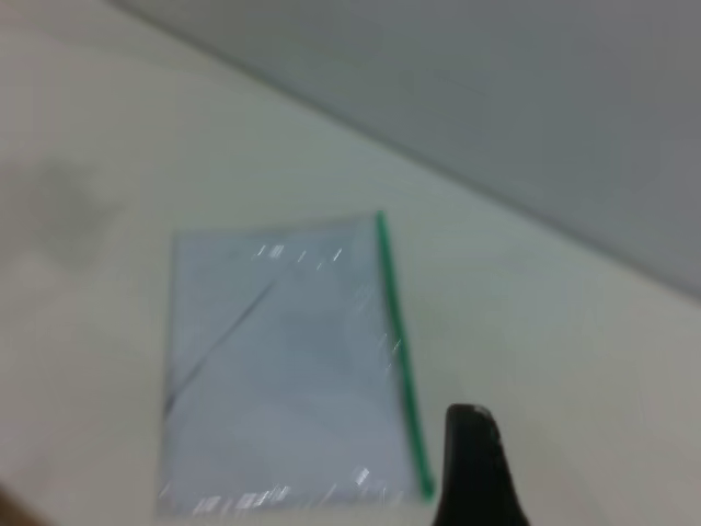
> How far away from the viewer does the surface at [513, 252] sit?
77.1 centimeters
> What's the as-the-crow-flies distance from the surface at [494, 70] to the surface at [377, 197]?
20.6 centimeters
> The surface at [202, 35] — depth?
88.5 centimeters
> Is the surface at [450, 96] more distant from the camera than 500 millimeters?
yes
